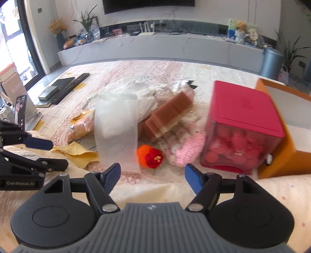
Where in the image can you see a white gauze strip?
(116,136)

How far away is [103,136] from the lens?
269mm

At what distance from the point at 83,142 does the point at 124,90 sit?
16.5 cm

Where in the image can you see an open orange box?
(281, 124)

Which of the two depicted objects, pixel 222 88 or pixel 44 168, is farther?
pixel 222 88

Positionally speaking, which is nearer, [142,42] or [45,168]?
[45,168]

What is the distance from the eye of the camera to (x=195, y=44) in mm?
1440

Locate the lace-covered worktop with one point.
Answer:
(175, 68)

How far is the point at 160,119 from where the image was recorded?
207mm

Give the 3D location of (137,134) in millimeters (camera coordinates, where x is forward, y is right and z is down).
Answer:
(256, -29, 5)

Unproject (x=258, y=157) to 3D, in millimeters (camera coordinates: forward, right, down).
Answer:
(202, 181, 45)

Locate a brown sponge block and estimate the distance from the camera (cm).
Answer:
(169, 115), 21.0 cm

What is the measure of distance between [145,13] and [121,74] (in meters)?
1.62

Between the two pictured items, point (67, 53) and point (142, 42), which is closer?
point (142, 42)

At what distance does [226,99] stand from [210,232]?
0.21 m

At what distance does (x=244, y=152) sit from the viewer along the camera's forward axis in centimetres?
20.3

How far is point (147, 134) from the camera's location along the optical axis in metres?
0.27

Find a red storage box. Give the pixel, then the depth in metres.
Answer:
(243, 124), 0.172 metres

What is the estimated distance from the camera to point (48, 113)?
0.43m

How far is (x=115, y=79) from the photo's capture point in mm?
522

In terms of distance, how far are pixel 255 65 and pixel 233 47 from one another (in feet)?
1.22

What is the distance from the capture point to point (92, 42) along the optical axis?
169.5 cm
